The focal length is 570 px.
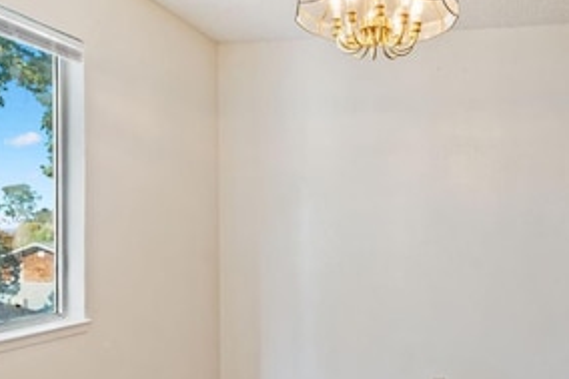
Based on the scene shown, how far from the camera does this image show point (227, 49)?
3.85 metres

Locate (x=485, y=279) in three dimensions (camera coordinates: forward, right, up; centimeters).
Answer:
(316, 119, -53)

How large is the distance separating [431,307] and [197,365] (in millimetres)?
1458

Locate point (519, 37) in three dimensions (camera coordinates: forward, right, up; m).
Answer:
(3.19, 1.38, 0.89)

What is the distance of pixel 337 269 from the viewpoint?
11.4 feet

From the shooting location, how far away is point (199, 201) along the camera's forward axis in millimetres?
3610

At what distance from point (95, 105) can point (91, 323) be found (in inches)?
39.3

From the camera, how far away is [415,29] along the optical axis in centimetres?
186

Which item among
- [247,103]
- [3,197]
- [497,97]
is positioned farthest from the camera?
[247,103]

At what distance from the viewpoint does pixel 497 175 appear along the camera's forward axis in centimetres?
317

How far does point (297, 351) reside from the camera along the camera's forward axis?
354 cm

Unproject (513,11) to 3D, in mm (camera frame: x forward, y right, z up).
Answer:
(2973, 1245, 964)

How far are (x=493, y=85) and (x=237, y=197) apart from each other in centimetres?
174

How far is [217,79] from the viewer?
386 centimetres

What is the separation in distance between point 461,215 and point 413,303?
0.61 metres

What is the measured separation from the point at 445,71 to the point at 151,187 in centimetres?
179

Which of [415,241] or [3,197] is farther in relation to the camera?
[415,241]

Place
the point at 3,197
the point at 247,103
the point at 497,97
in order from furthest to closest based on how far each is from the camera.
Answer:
the point at 247,103 → the point at 497,97 → the point at 3,197

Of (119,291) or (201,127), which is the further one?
(201,127)

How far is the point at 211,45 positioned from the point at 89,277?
68.3 inches

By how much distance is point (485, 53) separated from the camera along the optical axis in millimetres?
3248

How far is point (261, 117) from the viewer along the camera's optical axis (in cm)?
373

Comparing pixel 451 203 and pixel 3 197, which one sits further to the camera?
pixel 451 203
